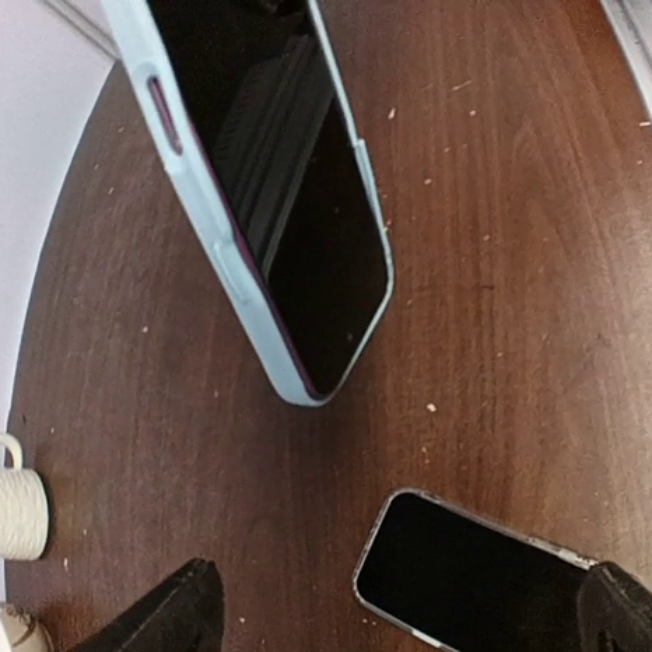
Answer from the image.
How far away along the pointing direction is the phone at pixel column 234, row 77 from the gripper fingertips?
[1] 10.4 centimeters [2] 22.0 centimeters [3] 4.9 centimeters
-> 3
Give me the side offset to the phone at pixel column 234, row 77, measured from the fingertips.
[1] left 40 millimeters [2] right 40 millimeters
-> 1
